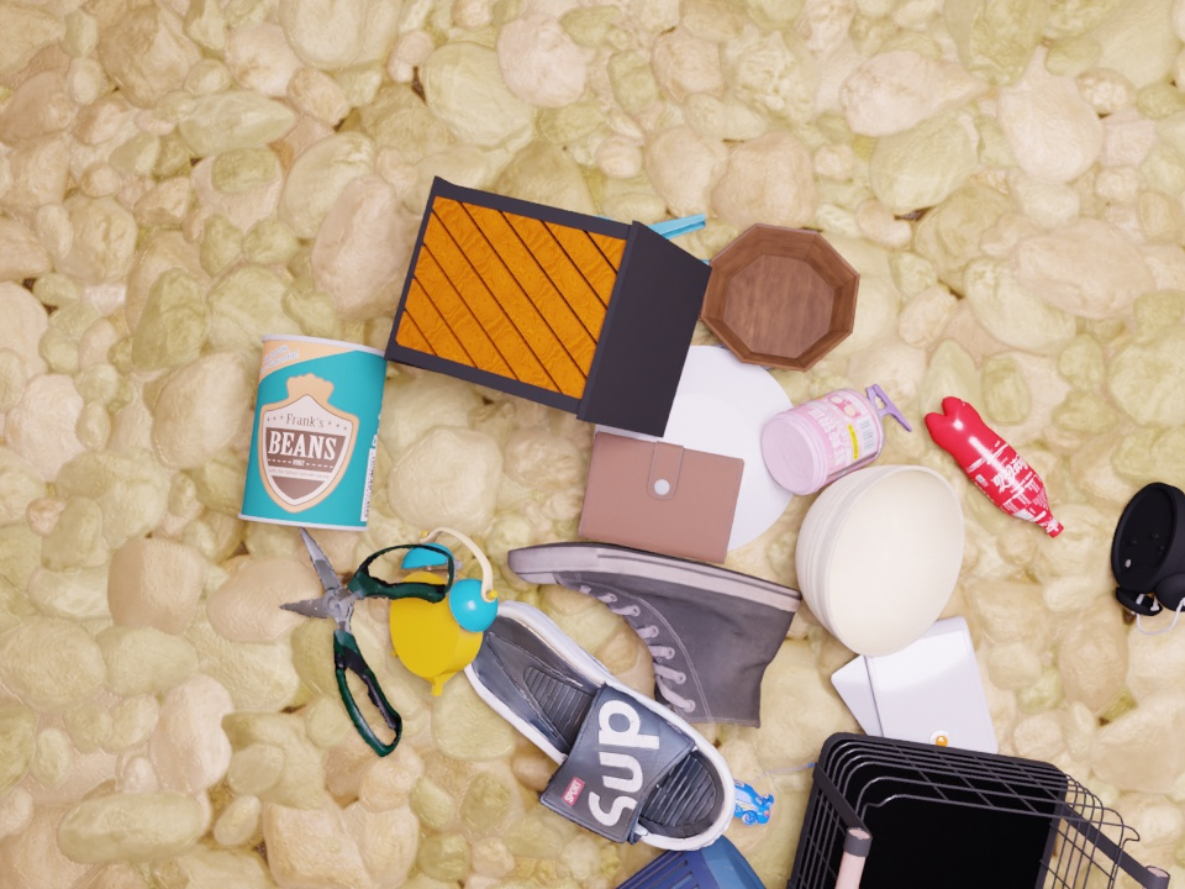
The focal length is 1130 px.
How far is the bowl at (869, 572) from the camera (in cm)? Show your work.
Edge pixels: (879, 466), (879, 656)
Actual size ≈ 14.9 cm
Size in pixels = 656 - 466 = 190 px
Depth = focal length · actual size / size in pixels = 1130 · 14.9 / 190 = 88.6 cm
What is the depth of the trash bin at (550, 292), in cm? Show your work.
Edge pixels: (409, 265), (691, 345)
Actual size ≈ 22.3 cm
Size in pixels = √((691 - 409)² + (345 - 265)²) = 293 px
Depth = focal length · actual size / size in pixels = 1130 · 22.3 / 293 = 86.0 cm
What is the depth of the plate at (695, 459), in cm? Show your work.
Edge pixels: (693, 345), (693, 560)
Actual size ≈ 17.5 cm
Size in pixels = 560 - 345 = 215 px
Depth = focal length · actual size / size in pixels = 1130 · 17.5 / 215 = 92.0 cm
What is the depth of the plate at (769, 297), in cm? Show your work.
Edge pixels: (703, 297), (857, 297)
Actual size ≈ 12.6 cm
Size in pixels = 857 - 703 = 154 px
Depth = focal length · actual size / size in pixels = 1130 · 12.6 / 154 = 92.5 cm
